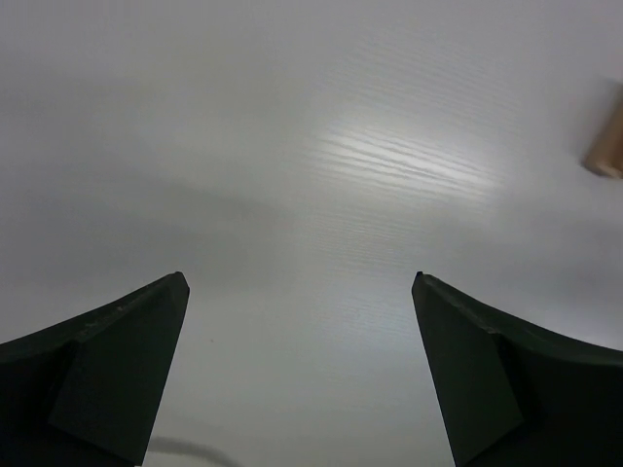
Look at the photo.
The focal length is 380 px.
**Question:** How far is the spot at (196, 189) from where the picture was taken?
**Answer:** 261 mm

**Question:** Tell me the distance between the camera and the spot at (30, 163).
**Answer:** 240 mm

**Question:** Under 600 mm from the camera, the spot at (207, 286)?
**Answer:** yes

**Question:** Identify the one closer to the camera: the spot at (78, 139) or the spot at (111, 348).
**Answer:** the spot at (111, 348)

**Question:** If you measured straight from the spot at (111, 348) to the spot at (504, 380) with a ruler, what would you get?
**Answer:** 91 mm

